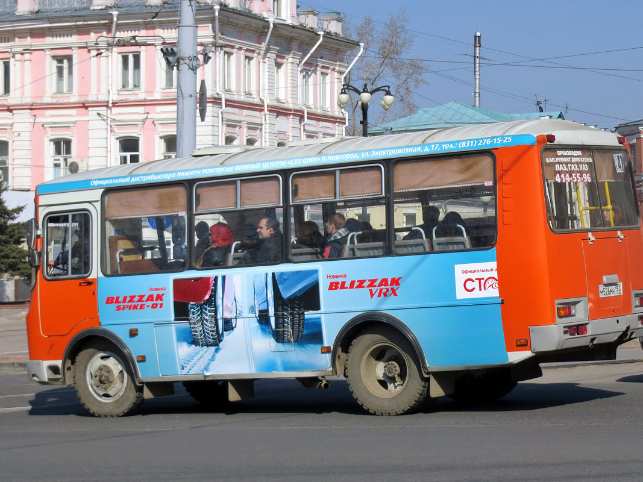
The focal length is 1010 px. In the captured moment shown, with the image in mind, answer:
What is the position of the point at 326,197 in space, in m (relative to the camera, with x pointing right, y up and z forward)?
(0.05, 0.45, 10.58)

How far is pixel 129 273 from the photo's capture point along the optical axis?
11965 millimetres

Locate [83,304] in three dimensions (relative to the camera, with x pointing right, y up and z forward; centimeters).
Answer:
(-288, -77, 1226)

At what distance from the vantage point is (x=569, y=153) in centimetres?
982

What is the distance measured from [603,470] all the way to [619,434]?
5.05ft

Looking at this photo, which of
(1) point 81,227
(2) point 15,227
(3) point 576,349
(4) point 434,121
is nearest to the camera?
(3) point 576,349

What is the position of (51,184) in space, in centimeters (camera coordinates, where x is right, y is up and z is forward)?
(-342, 71, 1281)

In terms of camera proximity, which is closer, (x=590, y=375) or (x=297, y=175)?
(x=297, y=175)

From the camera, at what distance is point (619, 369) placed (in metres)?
15.1

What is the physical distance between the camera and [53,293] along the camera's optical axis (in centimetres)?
1254

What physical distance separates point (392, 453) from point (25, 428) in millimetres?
4909

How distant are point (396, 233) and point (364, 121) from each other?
16.1 metres

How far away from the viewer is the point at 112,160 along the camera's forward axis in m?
44.9

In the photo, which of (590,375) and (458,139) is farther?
(590,375)

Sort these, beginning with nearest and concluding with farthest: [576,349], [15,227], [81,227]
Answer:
1. [576,349]
2. [81,227]
3. [15,227]

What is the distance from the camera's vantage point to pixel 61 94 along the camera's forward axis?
148ft

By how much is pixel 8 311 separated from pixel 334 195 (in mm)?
27701

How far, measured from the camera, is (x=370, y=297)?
10185 millimetres

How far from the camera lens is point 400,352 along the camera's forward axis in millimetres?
10105

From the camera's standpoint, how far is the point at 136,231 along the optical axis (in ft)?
39.2

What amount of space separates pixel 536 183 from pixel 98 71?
37800mm

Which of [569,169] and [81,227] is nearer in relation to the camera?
[569,169]

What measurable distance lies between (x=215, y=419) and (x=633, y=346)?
35.8ft
